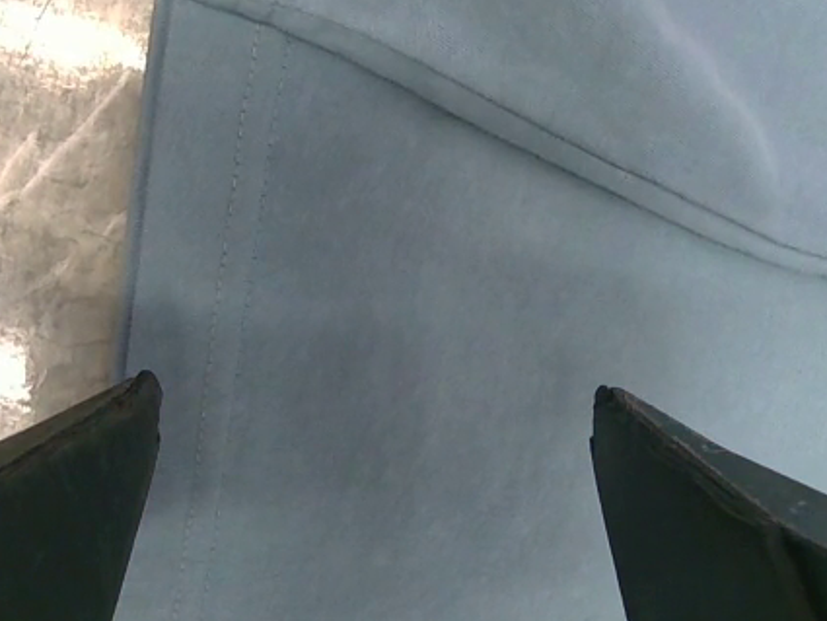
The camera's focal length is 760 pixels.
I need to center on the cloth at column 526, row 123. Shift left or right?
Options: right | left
right
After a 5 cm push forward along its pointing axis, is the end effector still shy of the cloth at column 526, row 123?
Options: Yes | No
Yes
